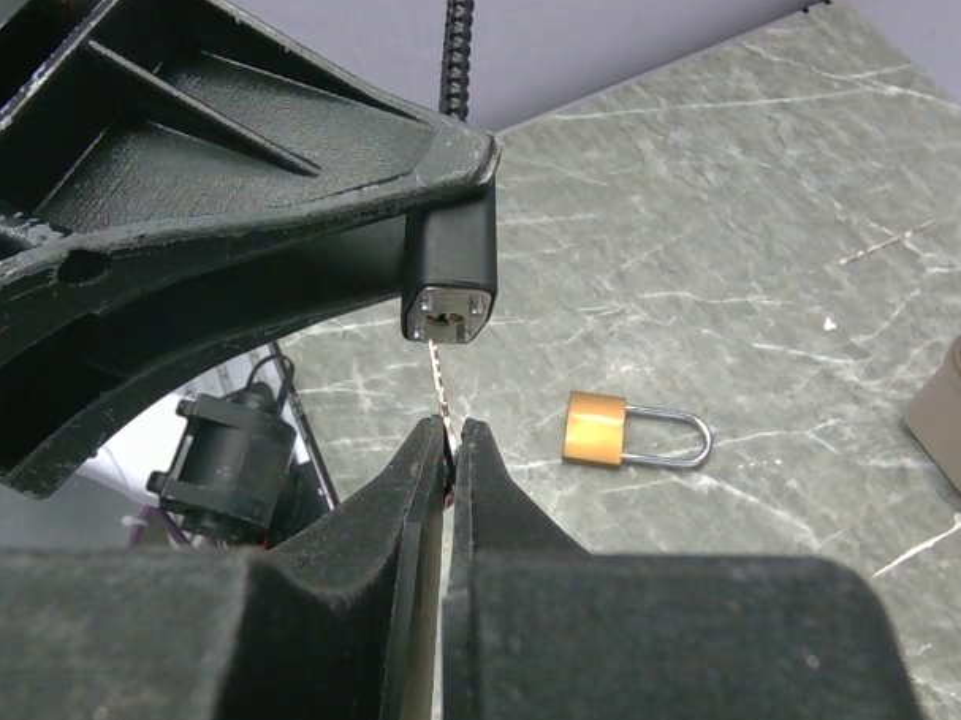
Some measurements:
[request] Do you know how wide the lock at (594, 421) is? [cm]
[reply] 4.9 cm
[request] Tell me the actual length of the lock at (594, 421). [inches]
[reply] 4.6 in
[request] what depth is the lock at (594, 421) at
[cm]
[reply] 53.9 cm
